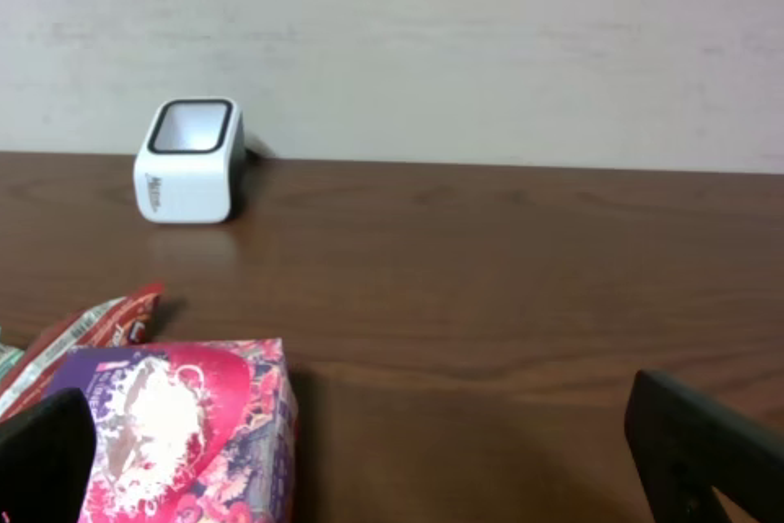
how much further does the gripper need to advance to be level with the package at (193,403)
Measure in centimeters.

11.4 cm forward.

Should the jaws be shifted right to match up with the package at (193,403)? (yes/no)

no

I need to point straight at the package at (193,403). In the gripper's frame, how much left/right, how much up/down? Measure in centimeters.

7.1 cm left, 9.7 cm down.

